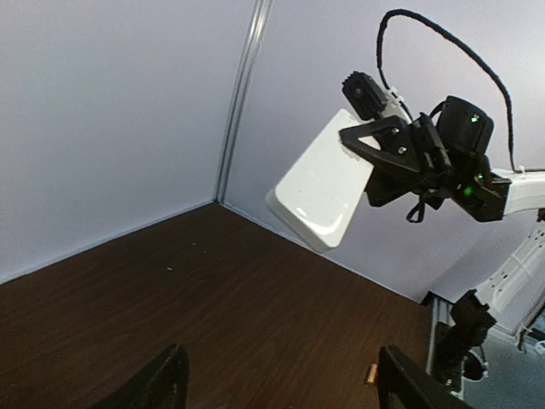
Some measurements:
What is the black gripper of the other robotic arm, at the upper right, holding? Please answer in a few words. A white rectangular object.
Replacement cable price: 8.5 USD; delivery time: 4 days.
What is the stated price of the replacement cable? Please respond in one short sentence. The replacement cable is priced at 8.5 USD.
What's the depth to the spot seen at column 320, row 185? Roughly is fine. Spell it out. nineteen centimetres
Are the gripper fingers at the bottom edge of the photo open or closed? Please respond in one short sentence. The gripper is open.
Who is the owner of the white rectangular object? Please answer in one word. Unknown
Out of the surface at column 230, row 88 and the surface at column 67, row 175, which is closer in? the surface at column 67, row 175
